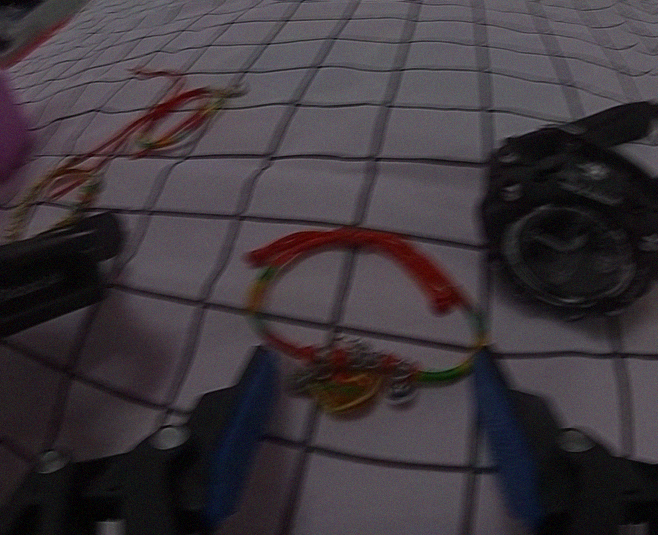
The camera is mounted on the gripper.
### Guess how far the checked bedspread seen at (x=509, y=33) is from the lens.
around 23.1cm

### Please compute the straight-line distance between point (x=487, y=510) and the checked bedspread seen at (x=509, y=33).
around 27.3cm

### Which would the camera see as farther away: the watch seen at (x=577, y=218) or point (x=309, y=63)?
point (x=309, y=63)

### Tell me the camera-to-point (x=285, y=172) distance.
around 17.5cm

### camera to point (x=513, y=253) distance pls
around 11.9cm

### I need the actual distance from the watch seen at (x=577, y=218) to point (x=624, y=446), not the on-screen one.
around 6.9cm

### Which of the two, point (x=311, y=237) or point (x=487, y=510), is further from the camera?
point (x=311, y=237)

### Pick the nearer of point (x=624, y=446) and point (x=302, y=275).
point (x=624, y=446)

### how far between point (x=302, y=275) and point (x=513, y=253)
around 7.0cm

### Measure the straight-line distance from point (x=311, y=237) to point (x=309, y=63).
around 13.6cm

